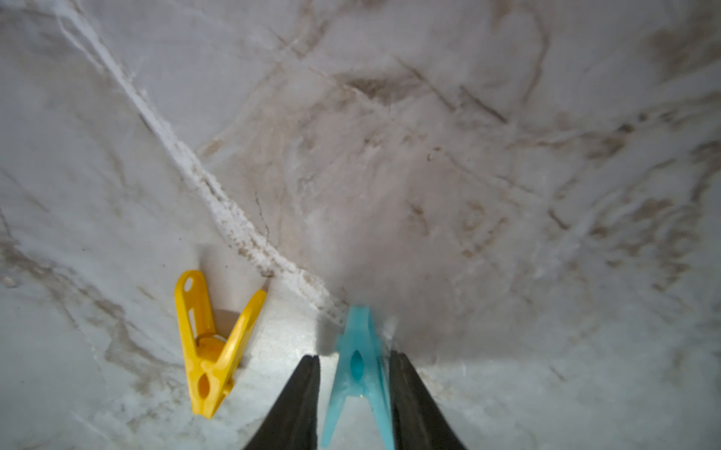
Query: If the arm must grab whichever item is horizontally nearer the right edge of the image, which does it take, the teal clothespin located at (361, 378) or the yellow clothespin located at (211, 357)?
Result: the teal clothespin
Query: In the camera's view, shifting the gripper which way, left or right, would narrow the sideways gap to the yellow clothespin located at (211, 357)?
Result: left
